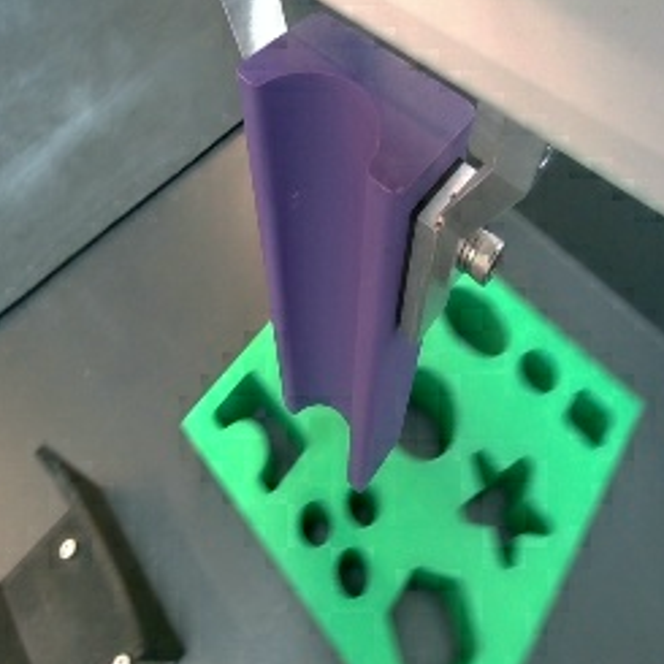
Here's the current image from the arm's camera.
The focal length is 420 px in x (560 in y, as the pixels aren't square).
Q: How far from the camera would you say the surface at (559, 258) is? Tell me briefly.
A: Looks like 409mm.
Q: Camera distance of the surface at (142, 475)? Tell me briefly.
A: Maybe 329mm.
Q: Looking at this photo, what's the depth of the surface at (60, 608)? Tell me briefly.
A: Depth: 288mm.
